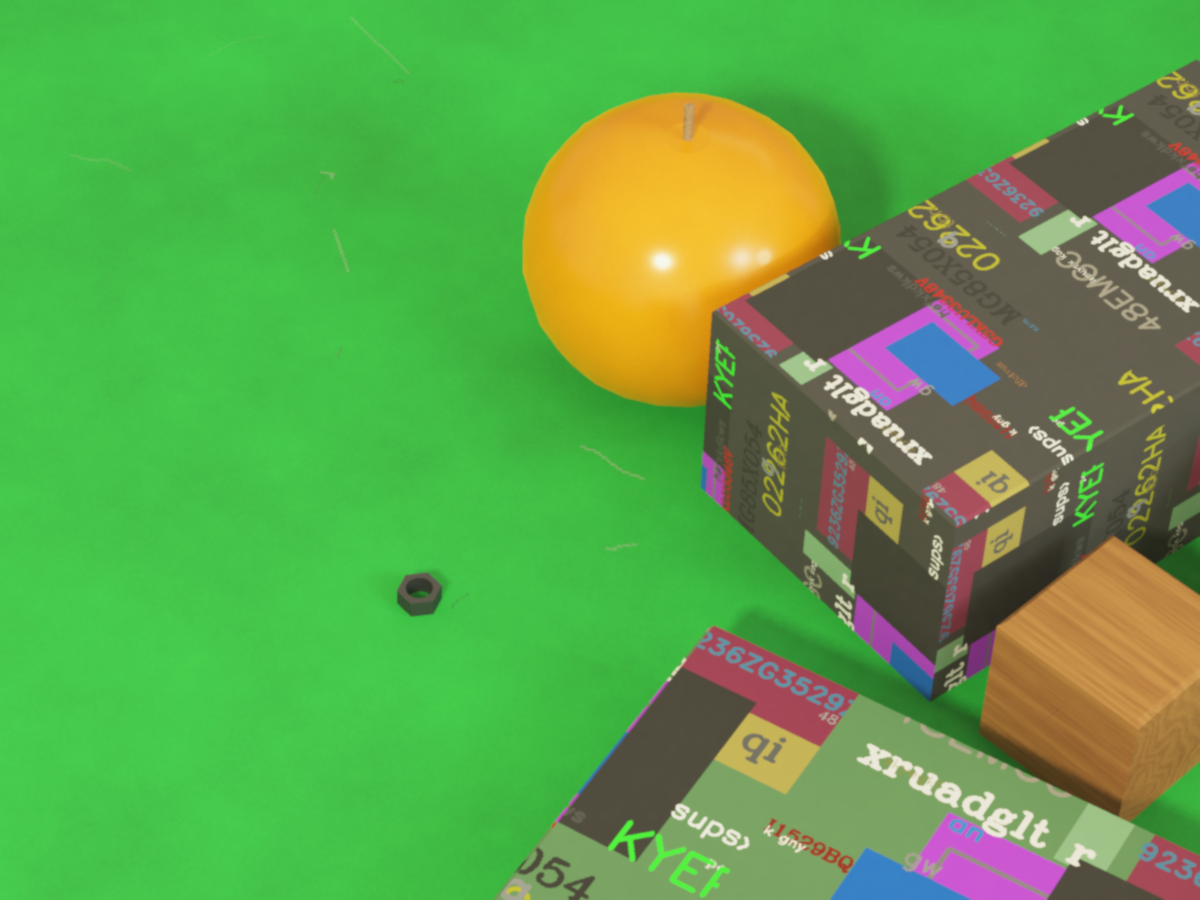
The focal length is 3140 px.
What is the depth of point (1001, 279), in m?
0.77
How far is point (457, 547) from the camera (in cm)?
78.6
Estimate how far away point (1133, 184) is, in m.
0.79
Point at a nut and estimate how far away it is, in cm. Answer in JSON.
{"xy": [419, 585], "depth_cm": 77.4}
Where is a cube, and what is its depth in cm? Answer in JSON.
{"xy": [1101, 681], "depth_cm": 70.6}
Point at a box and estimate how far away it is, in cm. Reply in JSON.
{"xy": [977, 388], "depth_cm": 73.9}
